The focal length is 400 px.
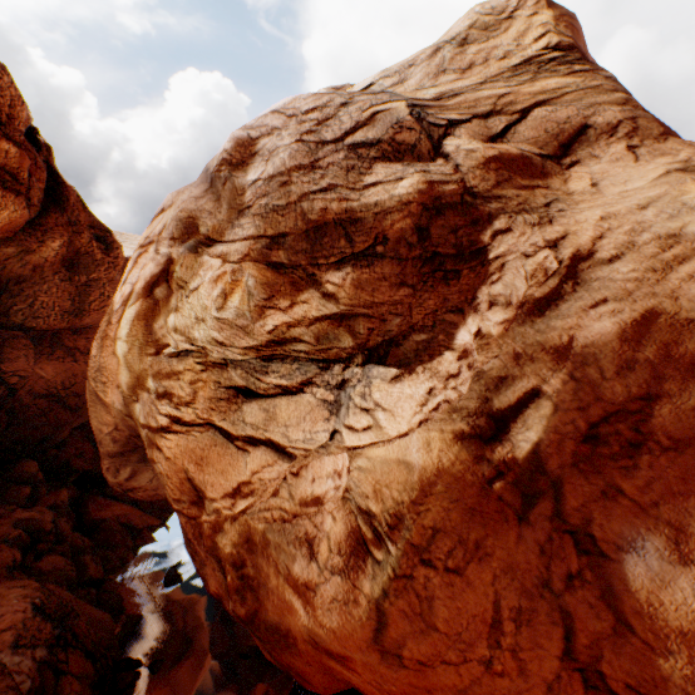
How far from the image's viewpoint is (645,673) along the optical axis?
7558mm

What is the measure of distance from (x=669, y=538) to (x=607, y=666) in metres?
2.71

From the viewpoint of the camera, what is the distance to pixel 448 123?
13.5 metres

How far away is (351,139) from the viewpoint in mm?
13218

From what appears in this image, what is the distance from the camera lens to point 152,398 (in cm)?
1330

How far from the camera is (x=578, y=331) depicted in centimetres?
879

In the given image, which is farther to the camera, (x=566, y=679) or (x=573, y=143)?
(x=573, y=143)

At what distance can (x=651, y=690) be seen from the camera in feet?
24.6

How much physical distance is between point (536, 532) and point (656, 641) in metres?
2.53

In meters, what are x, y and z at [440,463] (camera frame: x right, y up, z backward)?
(1.98, -2.47, -8.59)

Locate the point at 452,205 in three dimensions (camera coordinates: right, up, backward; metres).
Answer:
(2.89, 3.95, -11.20)

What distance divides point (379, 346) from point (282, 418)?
3.32 metres

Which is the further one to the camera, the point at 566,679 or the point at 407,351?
the point at 407,351

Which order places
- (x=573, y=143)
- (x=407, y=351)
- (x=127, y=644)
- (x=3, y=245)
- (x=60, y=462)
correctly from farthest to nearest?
(x=60, y=462)
(x=127, y=644)
(x=3, y=245)
(x=573, y=143)
(x=407, y=351)

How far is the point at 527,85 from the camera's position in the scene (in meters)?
14.9

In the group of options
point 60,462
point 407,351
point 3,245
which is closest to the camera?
point 407,351

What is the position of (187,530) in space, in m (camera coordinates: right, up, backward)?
(-4.82, -5.49, -11.95)

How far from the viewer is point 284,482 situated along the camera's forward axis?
33.3 feet

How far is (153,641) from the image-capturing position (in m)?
25.8

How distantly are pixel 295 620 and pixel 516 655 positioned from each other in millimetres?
4802

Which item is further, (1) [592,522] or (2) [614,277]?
(2) [614,277]

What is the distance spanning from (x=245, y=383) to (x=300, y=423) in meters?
2.30

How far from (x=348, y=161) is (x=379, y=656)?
519 inches
